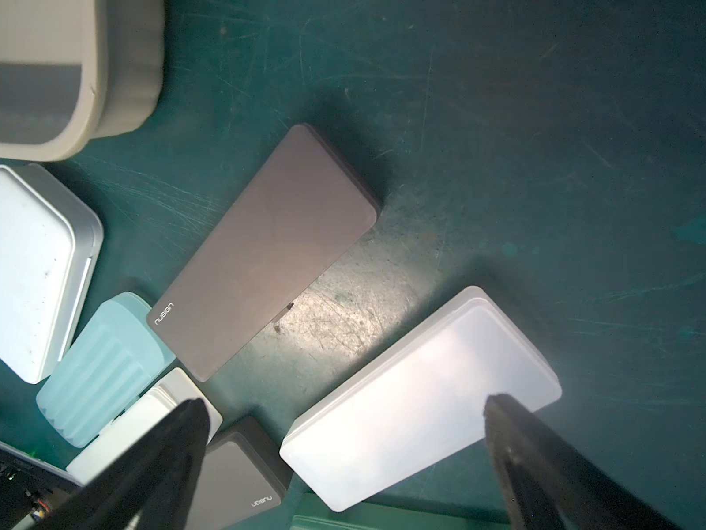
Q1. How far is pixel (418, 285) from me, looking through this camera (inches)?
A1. approx. 7.8 in

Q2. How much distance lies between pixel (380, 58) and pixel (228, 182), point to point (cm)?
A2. approx. 12.1 cm

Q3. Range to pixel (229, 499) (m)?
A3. approx. 0.275 m

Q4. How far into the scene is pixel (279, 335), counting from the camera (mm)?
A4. approx. 234 mm

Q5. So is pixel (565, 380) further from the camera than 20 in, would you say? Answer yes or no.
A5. no

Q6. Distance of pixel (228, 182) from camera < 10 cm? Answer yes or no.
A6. no

